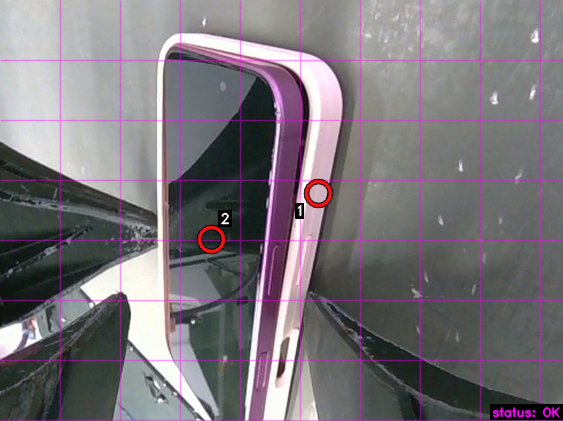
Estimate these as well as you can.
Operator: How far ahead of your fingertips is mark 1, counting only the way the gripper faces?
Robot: ~1.2 centimeters
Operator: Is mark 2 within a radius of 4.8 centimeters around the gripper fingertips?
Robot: yep
